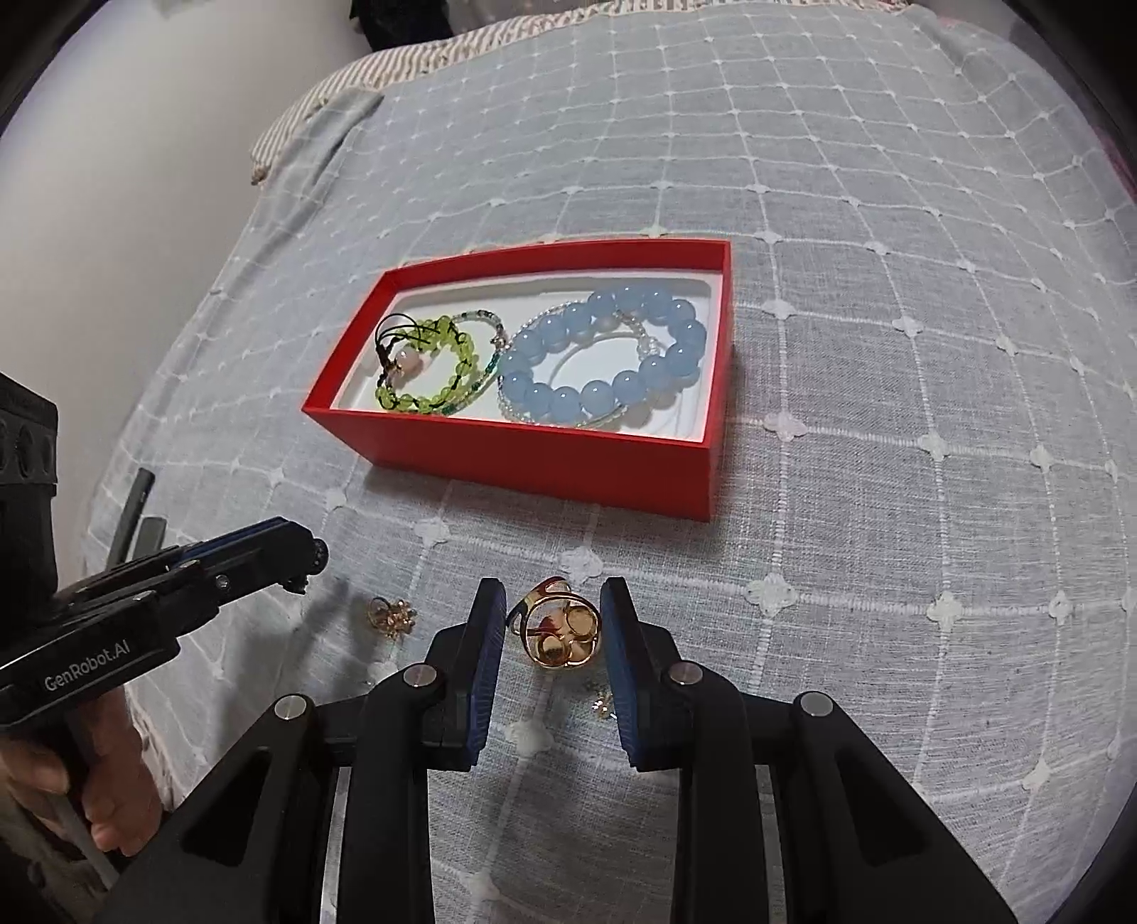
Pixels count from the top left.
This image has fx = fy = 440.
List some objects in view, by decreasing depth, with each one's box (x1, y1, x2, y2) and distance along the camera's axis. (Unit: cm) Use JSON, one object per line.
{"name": "gold flower jewelry", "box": [367, 596, 417, 641], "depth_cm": 18.0}
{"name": "light blue bead bracelet", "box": [499, 283, 707, 428], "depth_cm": 15.3}
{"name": "red box", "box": [303, 239, 733, 520], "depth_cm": 13.4}
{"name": "gold flower jewelry", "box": [507, 576, 601, 670], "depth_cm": 13.0}

